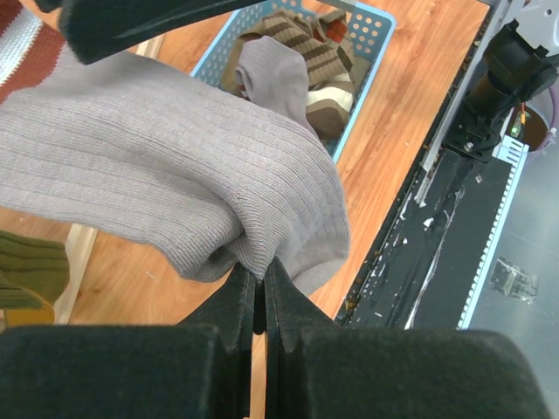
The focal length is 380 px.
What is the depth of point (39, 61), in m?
0.132
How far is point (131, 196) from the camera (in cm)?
11.8
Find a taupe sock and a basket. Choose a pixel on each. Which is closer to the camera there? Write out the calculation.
Taupe sock: pixel (123, 150), depth ~ 11.8 cm
Basket: pixel (370, 22), depth ~ 54.3 cm
Depths: 11.8 < 54.3
Answer: taupe sock
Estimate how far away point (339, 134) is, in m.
0.502
